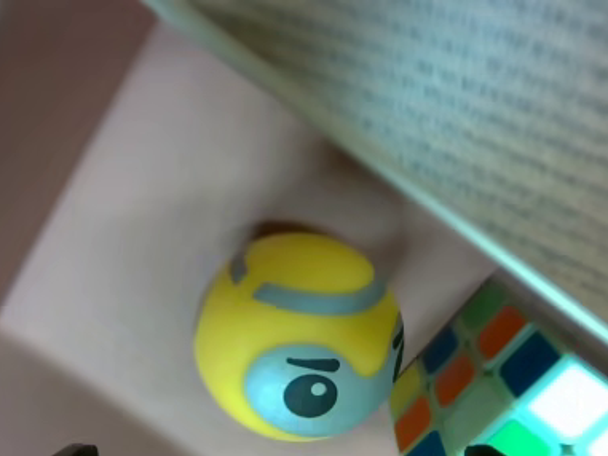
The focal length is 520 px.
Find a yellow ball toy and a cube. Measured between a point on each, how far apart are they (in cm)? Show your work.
Yellow ball toy: pixel (299, 335), depth: about 12.4 cm
Cube: pixel (497, 388), depth: about 13.3 cm
Difference across the image: about 5.4 cm
Depth difference = 13.3 - 12.4 = 0.9 cm
Total distance = sqrt(difference across the image^2 + depth difference^2) = sqrt(5.4^2 + 0.9^2) = 5.5 cm
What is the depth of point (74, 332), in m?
0.192
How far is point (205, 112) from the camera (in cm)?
16.1
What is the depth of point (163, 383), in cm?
19.6
